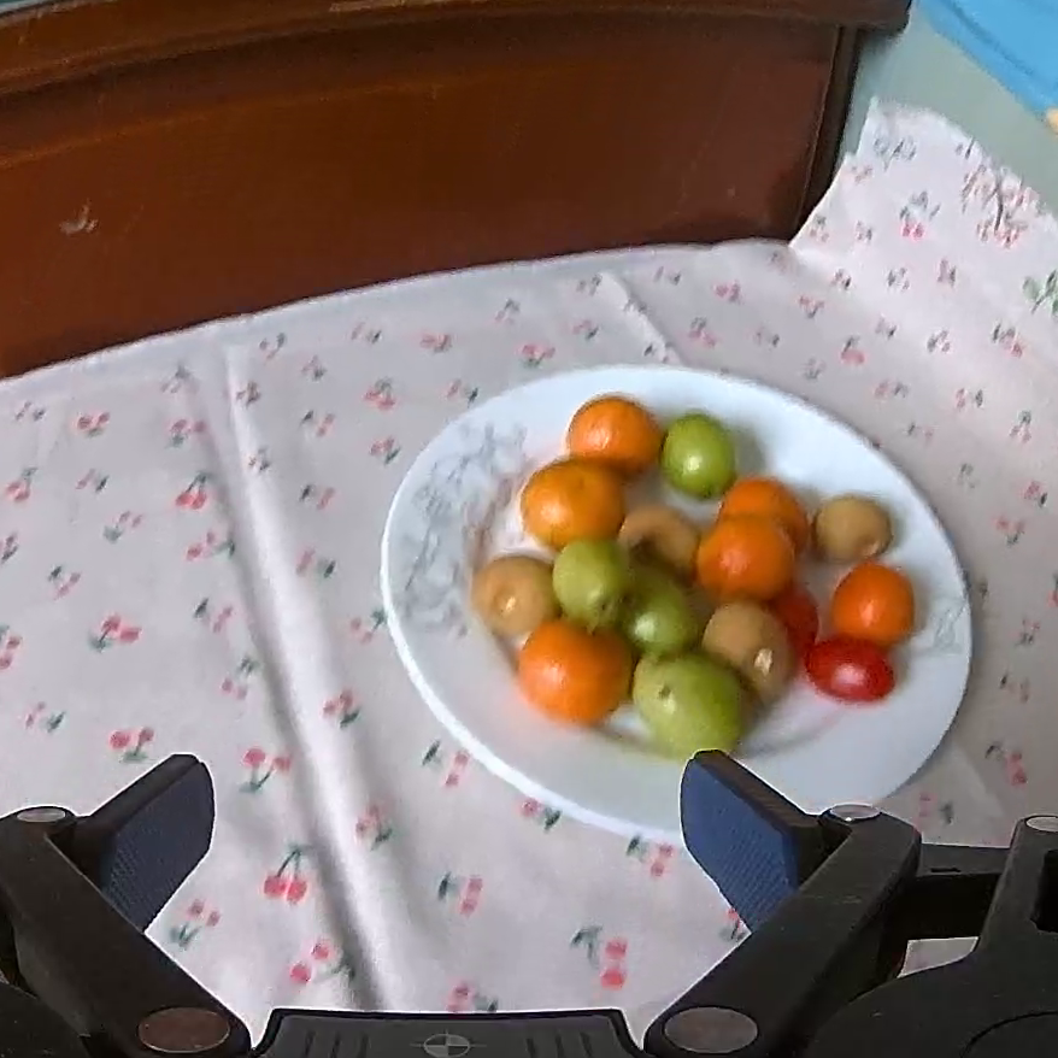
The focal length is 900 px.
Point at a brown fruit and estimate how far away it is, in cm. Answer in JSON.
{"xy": [511, 591], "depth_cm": 27.1}
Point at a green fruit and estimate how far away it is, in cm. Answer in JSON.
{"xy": [699, 454], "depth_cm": 31.1}
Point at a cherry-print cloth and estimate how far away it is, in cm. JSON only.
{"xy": [76, 574], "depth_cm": 30.9}
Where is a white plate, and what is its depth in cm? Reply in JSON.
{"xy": [826, 753], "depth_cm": 25.1}
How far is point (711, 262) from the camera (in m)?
0.432
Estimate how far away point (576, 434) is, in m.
0.318
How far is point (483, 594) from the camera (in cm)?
27.5
